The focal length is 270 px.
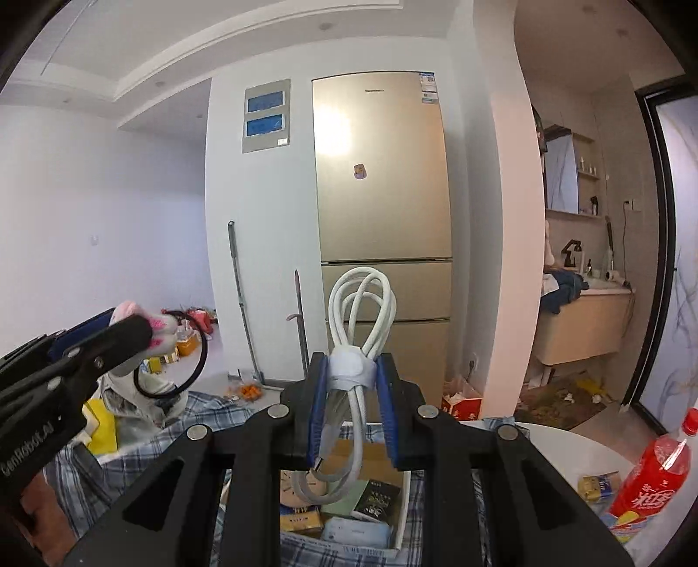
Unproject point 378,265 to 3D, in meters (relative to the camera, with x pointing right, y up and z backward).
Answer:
(0.120, 0.102, -1.045)

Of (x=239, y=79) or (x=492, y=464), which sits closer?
(x=492, y=464)

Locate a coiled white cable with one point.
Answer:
[360,305]

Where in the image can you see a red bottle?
(655, 471)

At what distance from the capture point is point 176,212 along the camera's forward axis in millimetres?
2714

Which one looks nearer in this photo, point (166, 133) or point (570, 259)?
point (570, 259)

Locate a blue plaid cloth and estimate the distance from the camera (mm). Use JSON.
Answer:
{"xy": [144, 449], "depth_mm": 292}

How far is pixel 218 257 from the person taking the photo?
5.532ft

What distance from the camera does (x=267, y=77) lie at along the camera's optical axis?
134.0 cm

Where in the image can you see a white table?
(567, 449)

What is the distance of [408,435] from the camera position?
72 mm

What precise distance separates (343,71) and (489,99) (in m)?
0.961

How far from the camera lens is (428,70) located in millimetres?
1228

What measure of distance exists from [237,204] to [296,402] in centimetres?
176.0

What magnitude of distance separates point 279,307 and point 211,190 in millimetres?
949

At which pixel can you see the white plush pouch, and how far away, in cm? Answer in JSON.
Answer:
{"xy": [162, 332], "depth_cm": 11.7}

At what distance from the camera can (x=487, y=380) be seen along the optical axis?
1.183 meters

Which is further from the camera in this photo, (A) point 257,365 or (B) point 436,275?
(A) point 257,365

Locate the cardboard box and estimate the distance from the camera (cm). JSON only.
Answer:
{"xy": [349, 502], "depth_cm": 29.2}

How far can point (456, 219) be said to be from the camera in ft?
4.771

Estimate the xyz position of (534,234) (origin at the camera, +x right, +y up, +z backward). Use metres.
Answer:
(0.848, 0.258, -0.984)

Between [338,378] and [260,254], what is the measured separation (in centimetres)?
165.0

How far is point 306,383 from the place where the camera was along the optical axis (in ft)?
0.311
